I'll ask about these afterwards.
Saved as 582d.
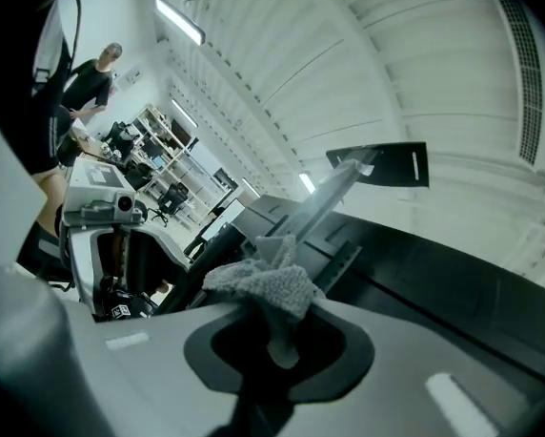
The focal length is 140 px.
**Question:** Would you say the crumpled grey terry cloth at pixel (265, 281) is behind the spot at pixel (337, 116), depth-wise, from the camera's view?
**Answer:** Nope

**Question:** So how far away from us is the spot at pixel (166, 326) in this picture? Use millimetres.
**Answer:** 46

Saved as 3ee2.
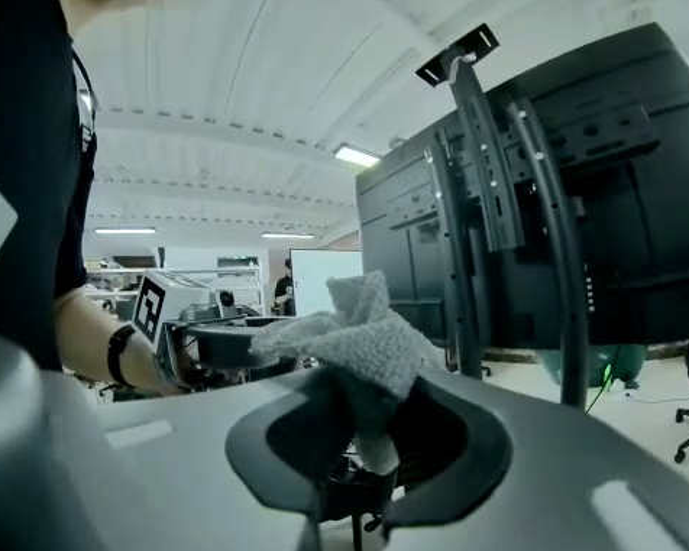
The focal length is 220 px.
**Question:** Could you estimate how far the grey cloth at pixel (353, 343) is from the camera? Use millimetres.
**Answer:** 78

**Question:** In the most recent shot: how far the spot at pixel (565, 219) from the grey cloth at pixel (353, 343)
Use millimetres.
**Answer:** 384

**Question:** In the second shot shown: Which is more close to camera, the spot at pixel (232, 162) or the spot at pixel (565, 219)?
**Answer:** spot at pixel (565, 219)

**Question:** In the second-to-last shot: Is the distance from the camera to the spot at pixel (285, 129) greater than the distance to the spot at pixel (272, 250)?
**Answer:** Yep

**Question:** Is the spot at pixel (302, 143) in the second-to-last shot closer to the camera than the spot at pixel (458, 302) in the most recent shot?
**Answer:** Nope

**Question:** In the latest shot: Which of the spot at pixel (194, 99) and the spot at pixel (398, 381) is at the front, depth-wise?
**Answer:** spot at pixel (398, 381)

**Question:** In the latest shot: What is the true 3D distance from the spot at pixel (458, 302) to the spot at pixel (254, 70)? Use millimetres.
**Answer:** 2125

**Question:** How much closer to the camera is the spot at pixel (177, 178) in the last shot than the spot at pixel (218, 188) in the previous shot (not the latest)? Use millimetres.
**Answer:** 2171

